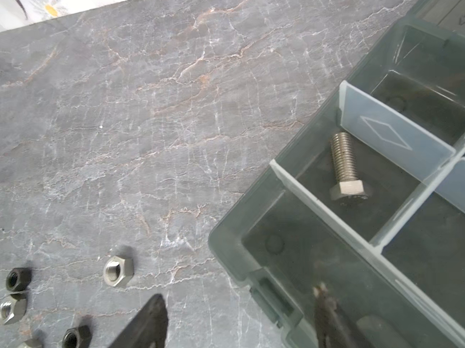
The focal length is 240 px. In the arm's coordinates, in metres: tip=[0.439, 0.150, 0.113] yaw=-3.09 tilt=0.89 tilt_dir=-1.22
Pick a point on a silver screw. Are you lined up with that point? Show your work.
Silver screw: pixel (349, 187)
Spot straight below the gripper: (269, 294)
Error right in the picture ≈ 0.054 m
Error up in the picture ≈ 0.060 m
Picture right, in the arm's axes = (cos(yaw), sin(yaw)) = (cos(-3.09), sin(-3.09)) = (-0.999, -0.052)
Picture up, in the arm's axes = (-sin(yaw), cos(yaw)) = (0.052, -0.999)
Move = error right * picture right + error up * picture up = 0.054 * (-0.999, -0.052) + 0.060 * (0.052, -0.999) = (-0.051, -0.063) m
New position = tip + move = (0.439, 0.150) + (-0.051, -0.063) = (0.388, 0.087) m
Length of the move = sqrt((-0.051)^2 + (-0.063)^2) = 0.081 m
Lined up (within 0.02 m)? 0.081 >= 0.02, so no
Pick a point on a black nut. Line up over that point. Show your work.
Black nut: pixel (77, 337)
Spot straight below the gripper: (269, 294)
Error right in the picture ≈ -0.181 m
Error up in the picture ≈ -0.039 m
Picture right, in the arm's axes = (cos(yaw), sin(yaw)) = (cos(-3.09), sin(-3.09)) = (-0.999, -0.052)
Picture up, in the arm's axes = (-sin(yaw), cos(yaw)) = (0.052, -0.999)
Move = error right * picture right + error up * picture up = -0.181 * (-0.999, -0.052) + (-0.039) * (0.052, -0.999) = (0.179, 0.048) m
New position = tip + move = (0.439, 0.150) + (0.179, 0.048) = (0.618, 0.198) m
Length of the move = sqrt(0.179^2 + 0.048^2) = 0.185 m
Lined up to begin with (within 0.02 m)? 0.185 >= 0.02, so no
